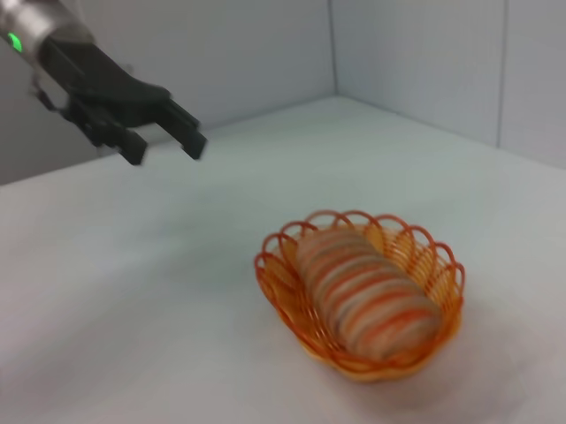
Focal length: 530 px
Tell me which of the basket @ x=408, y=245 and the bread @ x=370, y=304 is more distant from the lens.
basket

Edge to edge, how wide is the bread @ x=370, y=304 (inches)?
2.4

